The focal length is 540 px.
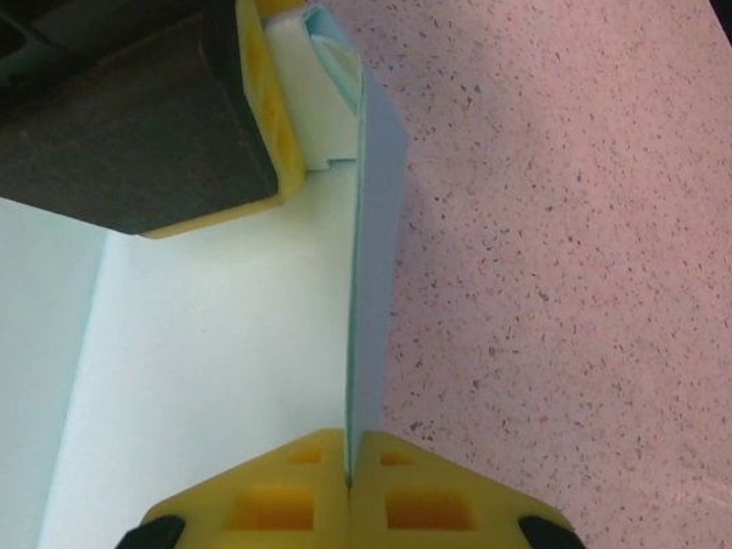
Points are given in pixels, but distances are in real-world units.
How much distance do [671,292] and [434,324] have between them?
0.173 meters

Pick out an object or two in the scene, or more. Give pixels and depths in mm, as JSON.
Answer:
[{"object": "paper box", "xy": [204, 338], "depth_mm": 152}]

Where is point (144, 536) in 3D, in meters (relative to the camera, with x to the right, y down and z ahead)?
(-0.025, 0.030, 0.060)

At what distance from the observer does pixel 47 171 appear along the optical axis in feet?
0.287

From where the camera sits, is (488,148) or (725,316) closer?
(488,148)

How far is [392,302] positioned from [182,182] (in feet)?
0.473

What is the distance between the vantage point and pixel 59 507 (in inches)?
6.14

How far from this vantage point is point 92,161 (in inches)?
3.36

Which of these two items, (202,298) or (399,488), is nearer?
(399,488)

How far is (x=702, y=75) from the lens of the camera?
376mm

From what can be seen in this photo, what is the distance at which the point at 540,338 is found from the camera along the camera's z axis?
0.874 ft

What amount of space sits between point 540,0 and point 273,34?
262 mm

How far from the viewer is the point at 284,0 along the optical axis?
0.380ft

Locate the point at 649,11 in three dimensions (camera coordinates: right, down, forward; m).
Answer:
(0.187, -0.174, 0.355)

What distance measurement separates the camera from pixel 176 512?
0.065 metres

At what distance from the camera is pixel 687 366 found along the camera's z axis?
321 millimetres

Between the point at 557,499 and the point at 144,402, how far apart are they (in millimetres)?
199

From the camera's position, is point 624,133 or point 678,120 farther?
point 678,120
